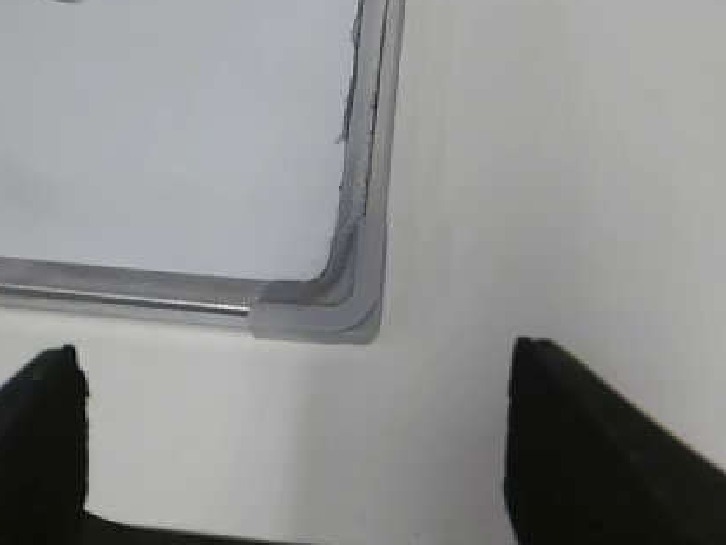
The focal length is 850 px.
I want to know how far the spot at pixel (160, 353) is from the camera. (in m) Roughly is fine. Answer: 0.33 m
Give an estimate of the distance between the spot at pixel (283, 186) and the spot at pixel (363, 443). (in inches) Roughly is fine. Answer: 4 in
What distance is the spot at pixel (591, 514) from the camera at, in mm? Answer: 93 mm
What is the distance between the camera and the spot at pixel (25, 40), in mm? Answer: 374 mm
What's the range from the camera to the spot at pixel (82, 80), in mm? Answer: 365 mm
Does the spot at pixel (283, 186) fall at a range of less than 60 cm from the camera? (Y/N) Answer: Y
